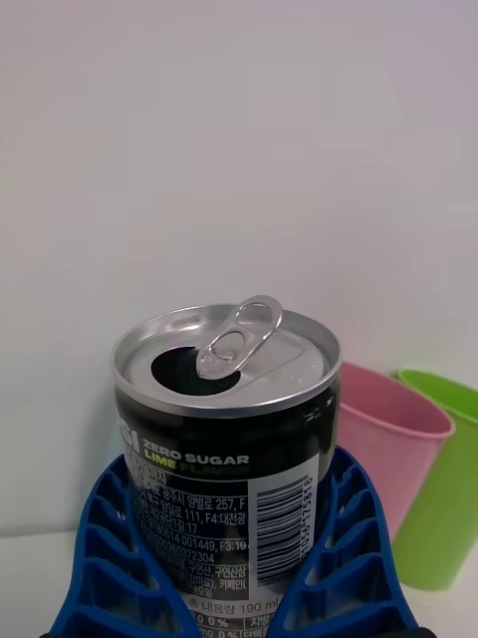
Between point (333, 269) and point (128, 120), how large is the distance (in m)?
0.251

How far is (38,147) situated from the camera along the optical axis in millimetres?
288

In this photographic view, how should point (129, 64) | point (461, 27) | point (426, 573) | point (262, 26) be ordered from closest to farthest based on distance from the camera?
1. point (129, 64)
2. point (262, 26)
3. point (461, 27)
4. point (426, 573)

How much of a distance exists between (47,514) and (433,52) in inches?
24.14

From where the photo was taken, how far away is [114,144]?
1.008 ft

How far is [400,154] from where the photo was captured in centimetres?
42.2

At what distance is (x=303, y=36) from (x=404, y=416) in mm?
392

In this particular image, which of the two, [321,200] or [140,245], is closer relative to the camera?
[140,245]

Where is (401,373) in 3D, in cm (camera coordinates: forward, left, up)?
(53.5, -22.5, -7.2)

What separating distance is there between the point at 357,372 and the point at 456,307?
193mm

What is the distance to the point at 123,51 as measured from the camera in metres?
0.290

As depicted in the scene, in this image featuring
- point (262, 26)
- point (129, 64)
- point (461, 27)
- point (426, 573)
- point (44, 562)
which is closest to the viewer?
point (129, 64)

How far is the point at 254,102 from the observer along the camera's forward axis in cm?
34.1

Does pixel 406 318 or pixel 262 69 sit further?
pixel 406 318

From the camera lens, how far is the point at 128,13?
0.933 ft

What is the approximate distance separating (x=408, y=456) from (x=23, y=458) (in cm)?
34.9

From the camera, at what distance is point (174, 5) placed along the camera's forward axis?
294 millimetres

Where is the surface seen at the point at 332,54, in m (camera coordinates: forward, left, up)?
(0.356, -0.087, 0.244)

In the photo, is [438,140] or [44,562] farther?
[438,140]

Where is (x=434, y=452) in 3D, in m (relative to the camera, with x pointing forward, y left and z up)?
(0.353, -0.179, -0.119)

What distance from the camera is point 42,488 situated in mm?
378

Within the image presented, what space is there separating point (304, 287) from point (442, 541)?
13.22 inches

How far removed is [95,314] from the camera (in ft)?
1.127
